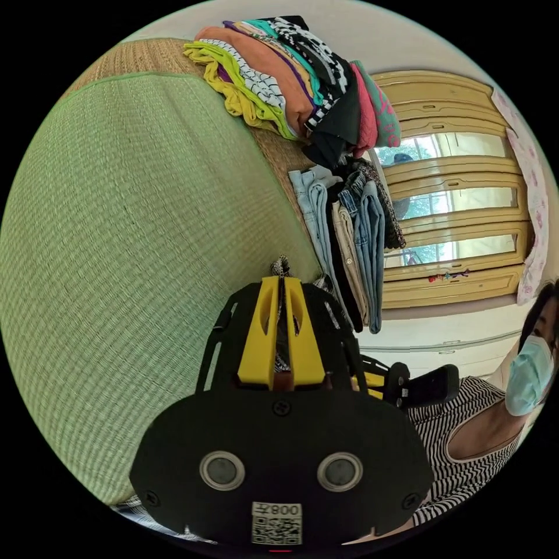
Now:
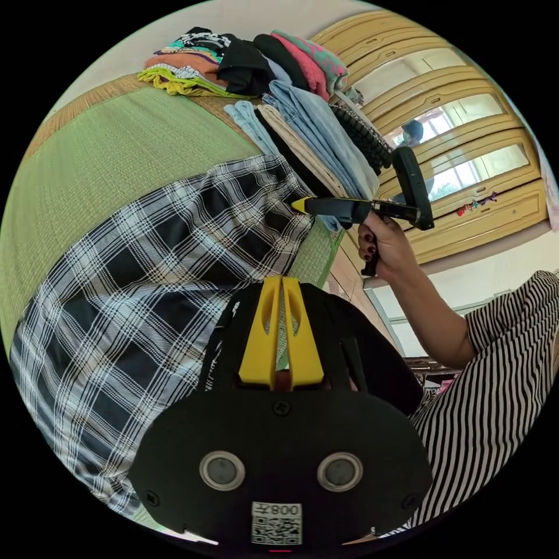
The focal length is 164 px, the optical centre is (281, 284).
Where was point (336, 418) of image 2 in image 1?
on the gripper
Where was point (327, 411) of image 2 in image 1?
on the gripper
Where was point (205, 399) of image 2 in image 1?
on the gripper
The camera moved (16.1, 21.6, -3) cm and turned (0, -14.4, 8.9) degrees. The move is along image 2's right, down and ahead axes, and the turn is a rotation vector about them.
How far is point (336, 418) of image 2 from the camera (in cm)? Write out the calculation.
Match in image 1: it moves with the camera, so can't triangulate
Depth ≈ 4.2 cm
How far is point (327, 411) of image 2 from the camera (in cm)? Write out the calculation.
Match in image 1: it moves with the camera, so can't triangulate
Depth ≈ 4.5 cm
